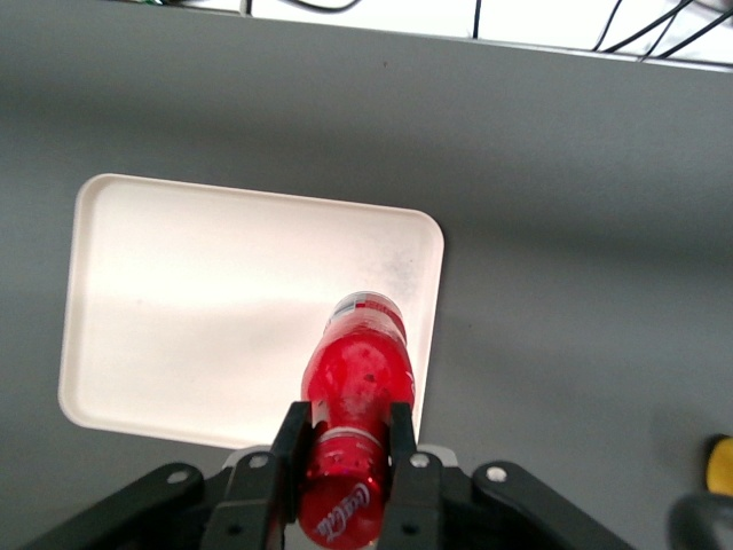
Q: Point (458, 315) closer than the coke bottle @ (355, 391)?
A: Nope.
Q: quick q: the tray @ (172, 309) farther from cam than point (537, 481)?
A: Yep.
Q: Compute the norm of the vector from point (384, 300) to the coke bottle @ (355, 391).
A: 117 millimetres.
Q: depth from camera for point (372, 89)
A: 450 millimetres.
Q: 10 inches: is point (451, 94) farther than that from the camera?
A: Yep.
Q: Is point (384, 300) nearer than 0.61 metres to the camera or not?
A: Yep.
